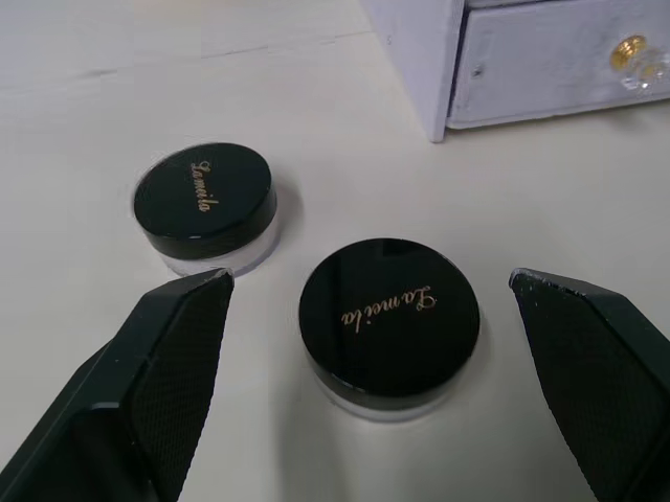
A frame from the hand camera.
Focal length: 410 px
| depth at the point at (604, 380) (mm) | 67 |
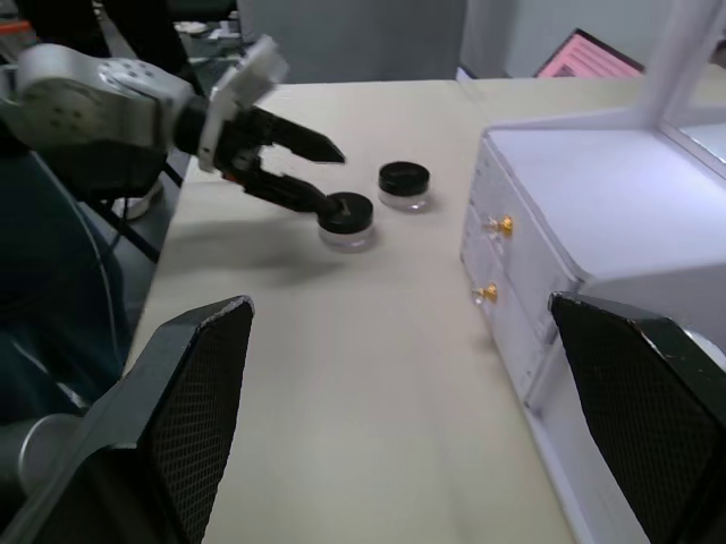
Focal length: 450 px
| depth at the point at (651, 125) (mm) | 318 |
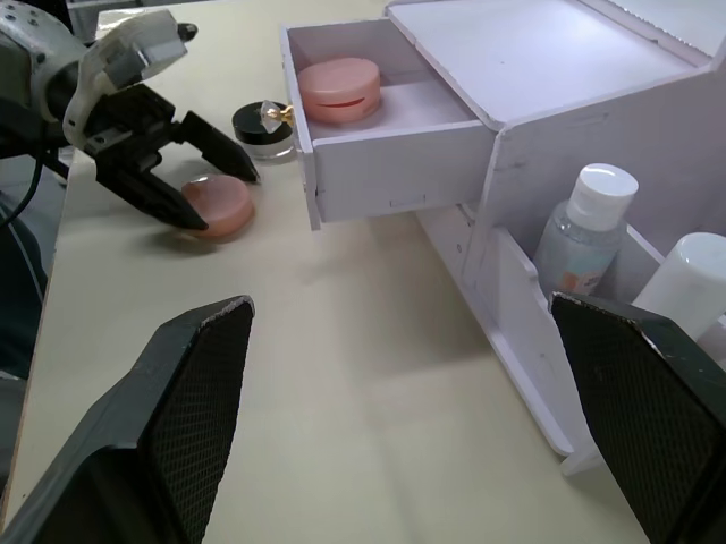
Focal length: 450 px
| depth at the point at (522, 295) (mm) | 220 |
